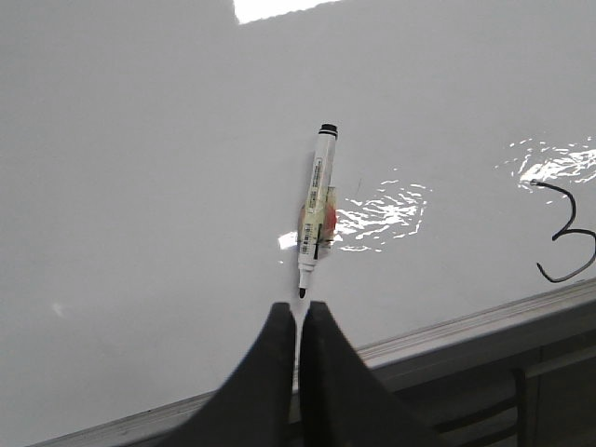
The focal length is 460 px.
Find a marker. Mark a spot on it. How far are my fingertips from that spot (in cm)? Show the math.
Where the fingertips would meet: pixel (296, 335), depth ~ 11.6 cm
Marker: pixel (311, 228), depth ~ 35.6 cm
Ahead = object depth - fingertip depth = 35.6 - 11.6 = 24.0 cm
Right of the fingertips ~ 1.1 cm
Down from the fingertips ~ -1.5 cm
Total distance = sqrt(ahead**2 + right**2 + down**2) = sqrt(24.0**2 + 1.1**2 + (-1.5)**2) = 24.1 cm
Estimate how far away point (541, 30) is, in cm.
41.7
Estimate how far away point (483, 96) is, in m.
0.41
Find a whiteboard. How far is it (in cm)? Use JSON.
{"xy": [160, 123], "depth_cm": 37.8}
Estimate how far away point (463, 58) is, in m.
0.41
